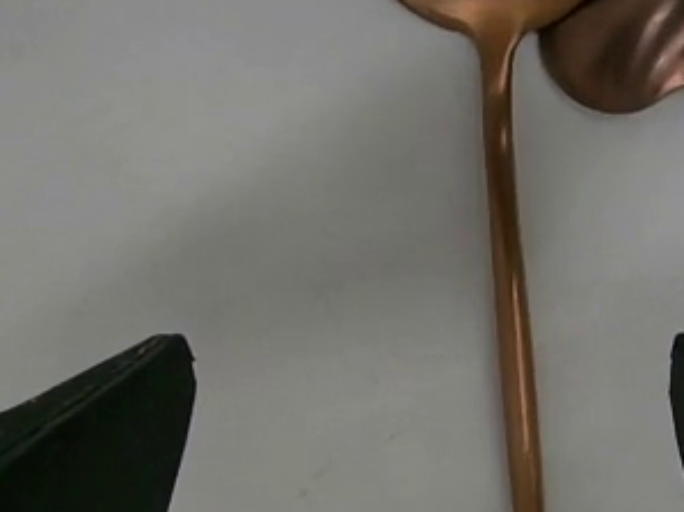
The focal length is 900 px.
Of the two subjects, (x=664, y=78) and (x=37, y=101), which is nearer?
(x=664, y=78)

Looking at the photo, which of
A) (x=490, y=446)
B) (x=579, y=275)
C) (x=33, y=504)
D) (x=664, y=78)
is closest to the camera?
(x=33, y=504)

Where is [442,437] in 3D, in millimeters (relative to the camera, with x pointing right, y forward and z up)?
(24, 214, -44)

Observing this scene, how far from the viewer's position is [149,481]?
137 millimetres

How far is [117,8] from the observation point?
19.4 cm

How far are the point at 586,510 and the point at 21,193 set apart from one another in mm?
153

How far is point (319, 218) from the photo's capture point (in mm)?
201

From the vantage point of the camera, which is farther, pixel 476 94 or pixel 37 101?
pixel 37 101

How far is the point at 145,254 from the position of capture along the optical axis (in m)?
0.22

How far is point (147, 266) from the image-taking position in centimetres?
21.7

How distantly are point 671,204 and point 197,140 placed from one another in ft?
0.34

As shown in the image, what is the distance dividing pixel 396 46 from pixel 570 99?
0.04m

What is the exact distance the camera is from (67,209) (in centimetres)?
21.6

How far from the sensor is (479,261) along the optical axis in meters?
0.19

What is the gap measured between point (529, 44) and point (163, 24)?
7.7 cm

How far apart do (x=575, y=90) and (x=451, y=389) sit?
0.251 feet

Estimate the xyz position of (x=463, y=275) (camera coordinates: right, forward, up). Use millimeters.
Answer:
(27, 196, -4)

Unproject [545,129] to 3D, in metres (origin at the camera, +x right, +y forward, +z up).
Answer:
(0.042, 0.179, 0.026)

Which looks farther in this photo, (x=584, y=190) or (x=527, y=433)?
(x=527, y=433)

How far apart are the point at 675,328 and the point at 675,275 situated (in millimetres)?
13

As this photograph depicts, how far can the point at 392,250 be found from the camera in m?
0.20

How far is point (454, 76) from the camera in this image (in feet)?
0.59

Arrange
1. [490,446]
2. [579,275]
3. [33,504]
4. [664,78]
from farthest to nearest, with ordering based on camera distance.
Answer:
[490,446], [579,275], [664,78], [33,504]
